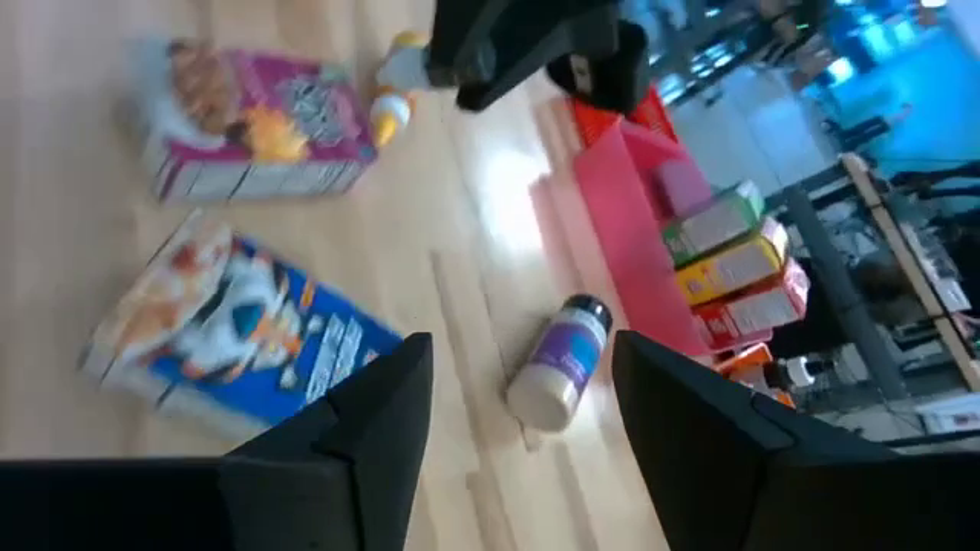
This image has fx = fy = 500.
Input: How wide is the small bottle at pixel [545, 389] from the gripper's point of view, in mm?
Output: The small bottle at pixel [545, 389]: about 43 mm.
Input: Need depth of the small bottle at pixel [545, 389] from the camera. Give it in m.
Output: Approximately 0.328 m.
